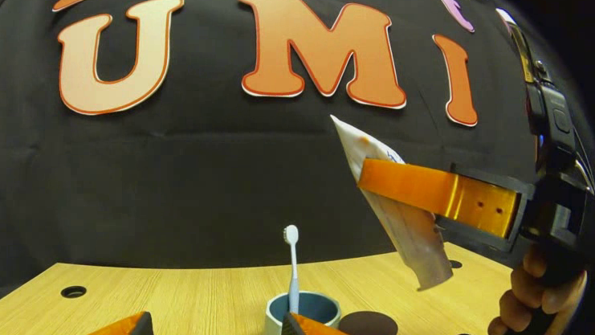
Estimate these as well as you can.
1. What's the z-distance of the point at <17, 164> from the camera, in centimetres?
From where the picture was taken, the point at <17, 164> is about 32.9 centimetres away.
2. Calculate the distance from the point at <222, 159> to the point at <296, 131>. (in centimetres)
In the real scene, the point at <222, 159> and the point at <296, 131> are separated by 16.8 centimetres, point to point.
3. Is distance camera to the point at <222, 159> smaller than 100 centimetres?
Yes
